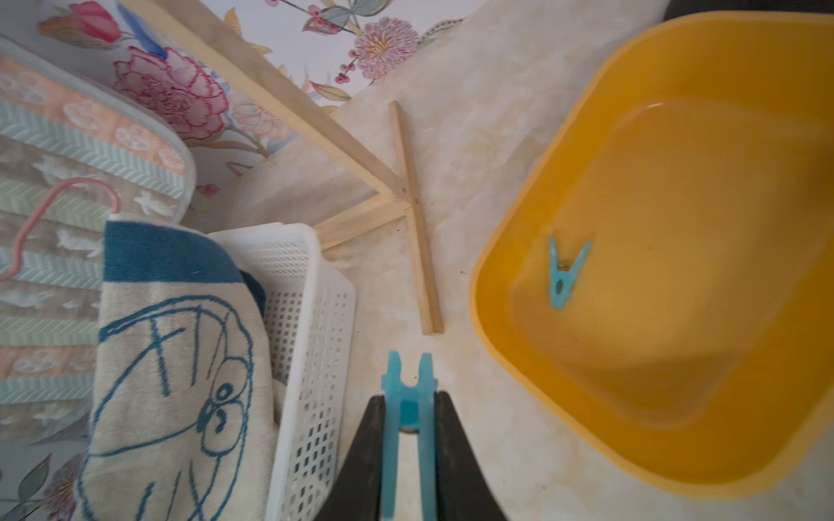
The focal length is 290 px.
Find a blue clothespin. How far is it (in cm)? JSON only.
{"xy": [408, 413], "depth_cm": 9.5}
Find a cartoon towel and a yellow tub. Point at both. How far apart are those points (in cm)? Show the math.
Cartoon towel: at (180, 361), depth ≈ 26.7 cm
Yellow tub: at (676, 406), depth ≈ 18.6 cm
Difference in the image plane ≈ 38.0 cm
Depth difference = 26.7 - 18.6 = 8.1 cm
Total distance = √(difference in the image plane² + depth difference²) = √(38.0² + 8.1²) = 38.9 cm
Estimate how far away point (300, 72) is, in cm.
40.2
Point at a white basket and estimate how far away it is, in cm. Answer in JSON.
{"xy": [316, 343], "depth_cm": 25.7}
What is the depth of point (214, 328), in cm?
29.7
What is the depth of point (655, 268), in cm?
21.0
